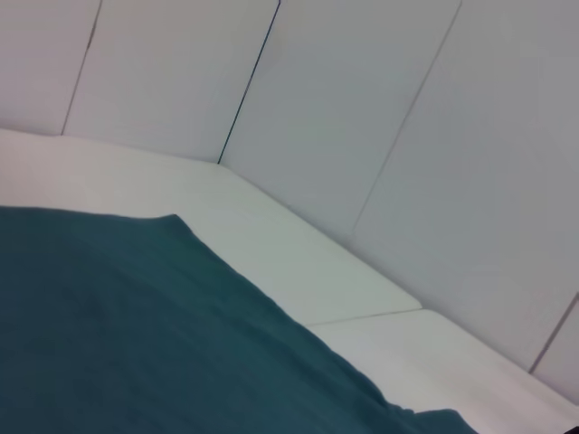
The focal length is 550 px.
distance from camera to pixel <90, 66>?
93.4 cm
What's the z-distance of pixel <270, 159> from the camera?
117.1 cm
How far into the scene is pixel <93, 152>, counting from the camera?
94.1 cm
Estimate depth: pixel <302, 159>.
112.1 cm
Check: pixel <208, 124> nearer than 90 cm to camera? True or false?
false
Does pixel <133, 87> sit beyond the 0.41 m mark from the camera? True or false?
true
